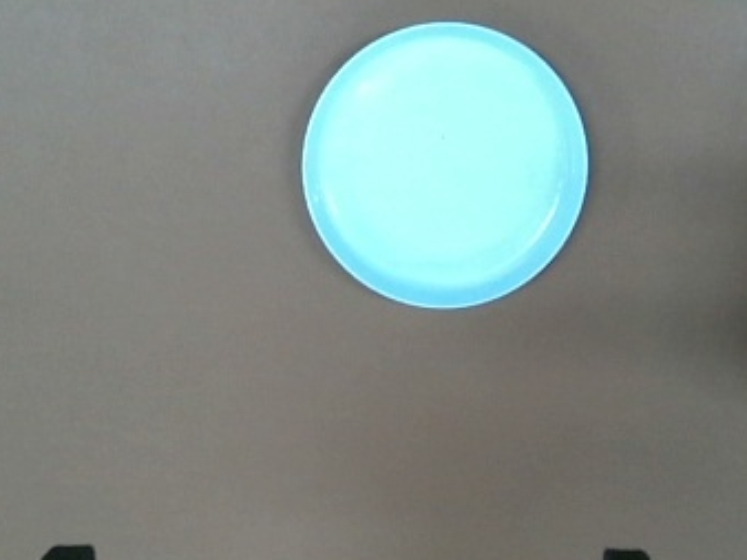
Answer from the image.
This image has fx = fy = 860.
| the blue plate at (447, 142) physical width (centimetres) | 18.5 |
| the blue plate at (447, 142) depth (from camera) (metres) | 0.565 |
